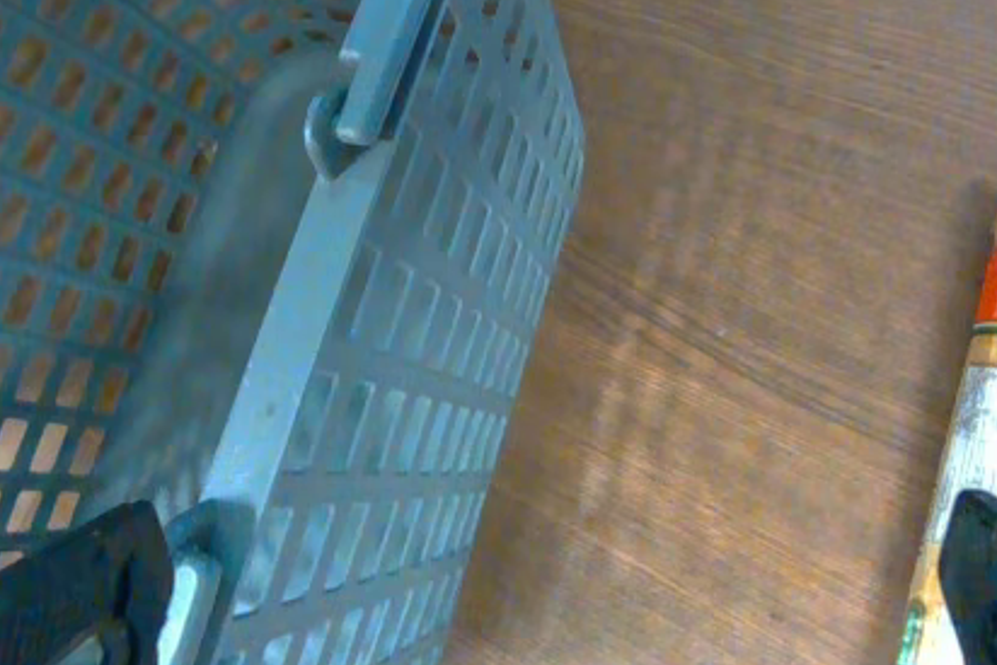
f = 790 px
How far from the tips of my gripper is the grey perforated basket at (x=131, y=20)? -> About 40.2 cm.
